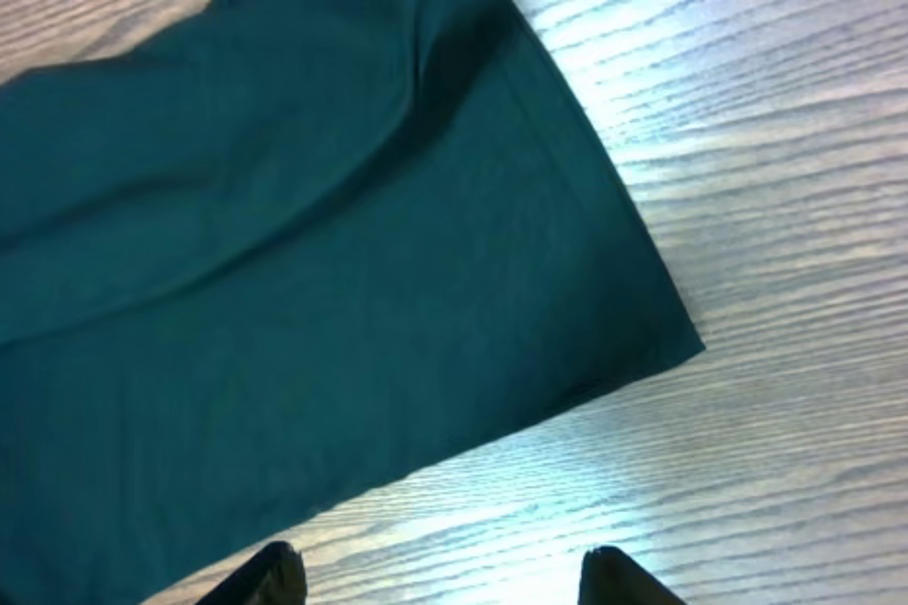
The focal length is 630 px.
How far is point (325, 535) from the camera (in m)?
0.353
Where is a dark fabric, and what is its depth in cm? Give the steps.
Pixel: (240, 263)
Endpoints: (50, 71), (294, 523)
Size in pixels = √((294 - 50)² + (523 - 71)²) = 514 px
True size ≈ 26.6 cm
Depth = focal length · true size / size in pixels = 630 · 26.6 / 514 = 32.6 cm
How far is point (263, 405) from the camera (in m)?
0.341
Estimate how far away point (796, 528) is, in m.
0.297
